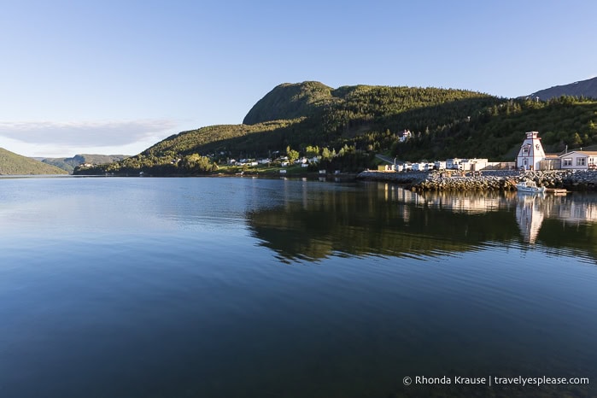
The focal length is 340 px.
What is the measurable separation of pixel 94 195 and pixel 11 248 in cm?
5230

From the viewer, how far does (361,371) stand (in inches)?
357

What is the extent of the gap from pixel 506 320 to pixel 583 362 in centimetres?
281

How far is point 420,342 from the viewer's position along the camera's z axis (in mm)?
10641

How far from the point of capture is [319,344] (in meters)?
10.5

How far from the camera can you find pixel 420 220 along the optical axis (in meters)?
35.7

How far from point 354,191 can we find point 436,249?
5461cm

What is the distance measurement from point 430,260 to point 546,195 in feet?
194

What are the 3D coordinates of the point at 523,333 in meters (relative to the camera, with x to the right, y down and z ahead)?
(7.60, 4.53, 11.34)

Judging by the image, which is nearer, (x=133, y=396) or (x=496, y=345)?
(x=133, y=396)

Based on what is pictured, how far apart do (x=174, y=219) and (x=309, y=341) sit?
30061mm

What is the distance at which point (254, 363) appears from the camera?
952cm

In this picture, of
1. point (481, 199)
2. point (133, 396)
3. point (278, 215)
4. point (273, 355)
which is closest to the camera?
point (133, 396)

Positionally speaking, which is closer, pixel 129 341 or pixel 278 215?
pixel 129 341

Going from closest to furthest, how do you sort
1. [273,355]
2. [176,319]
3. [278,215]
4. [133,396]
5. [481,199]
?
[133,396] < [273,355] < [176,319] < [278,215] < [481,199]

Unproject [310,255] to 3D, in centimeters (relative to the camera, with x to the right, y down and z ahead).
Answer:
(78, 369, 2186)

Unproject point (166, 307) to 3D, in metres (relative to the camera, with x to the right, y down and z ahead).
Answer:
(-5.36, 4.41, 13.63)

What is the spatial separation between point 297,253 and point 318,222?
1327cm

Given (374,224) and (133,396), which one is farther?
(374,224)

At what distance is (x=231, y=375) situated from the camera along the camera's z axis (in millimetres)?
8938

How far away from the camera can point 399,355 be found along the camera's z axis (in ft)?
32.3

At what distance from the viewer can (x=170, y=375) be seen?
8961 mm

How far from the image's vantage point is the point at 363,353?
10.0 meters
